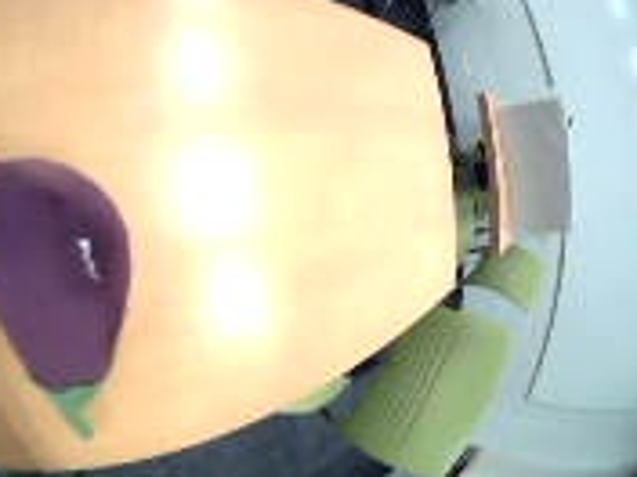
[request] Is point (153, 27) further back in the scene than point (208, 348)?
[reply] No.
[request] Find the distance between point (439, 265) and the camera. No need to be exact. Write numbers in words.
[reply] Forty-eight centimetres.
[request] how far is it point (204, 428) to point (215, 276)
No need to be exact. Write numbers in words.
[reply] Fifteen centimetres.
